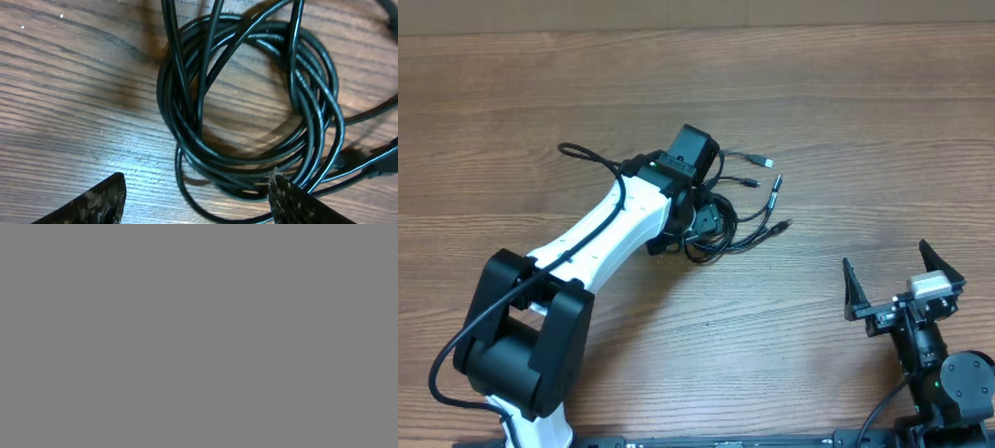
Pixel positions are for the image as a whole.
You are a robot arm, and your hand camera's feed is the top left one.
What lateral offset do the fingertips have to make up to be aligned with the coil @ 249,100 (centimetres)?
right by 3.3 cm

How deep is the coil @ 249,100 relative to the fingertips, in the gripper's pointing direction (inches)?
2.0 in

